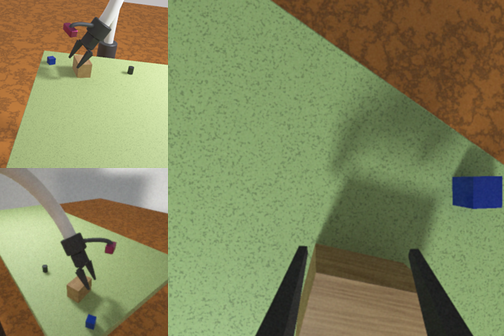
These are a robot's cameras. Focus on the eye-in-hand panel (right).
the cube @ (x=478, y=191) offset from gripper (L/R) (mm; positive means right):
97
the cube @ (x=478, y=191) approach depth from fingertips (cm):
5
